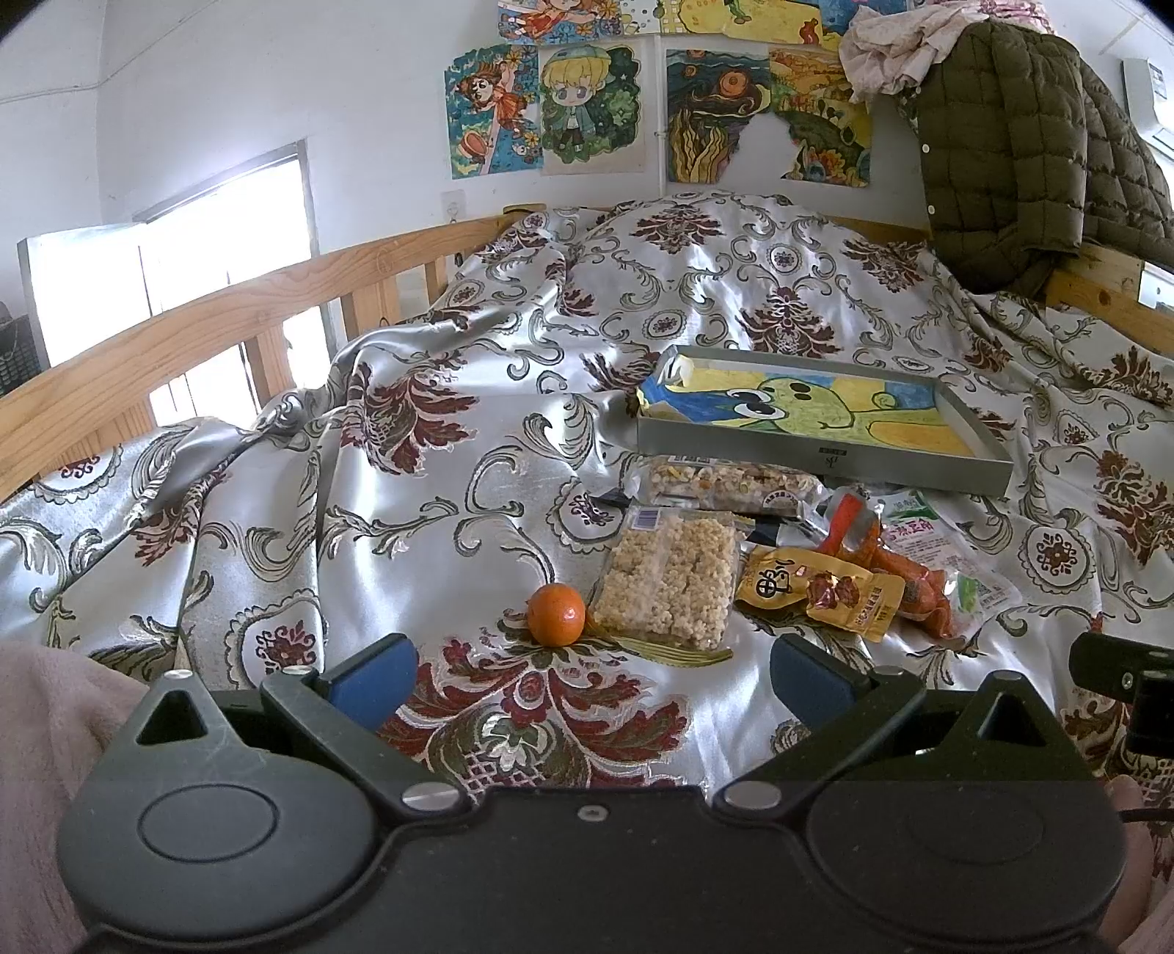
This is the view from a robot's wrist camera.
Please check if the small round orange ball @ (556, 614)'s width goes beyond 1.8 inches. no
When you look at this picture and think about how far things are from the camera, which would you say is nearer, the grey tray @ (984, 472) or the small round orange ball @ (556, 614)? the small round orange ball
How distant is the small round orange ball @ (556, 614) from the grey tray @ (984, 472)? roughly 0.393 metres
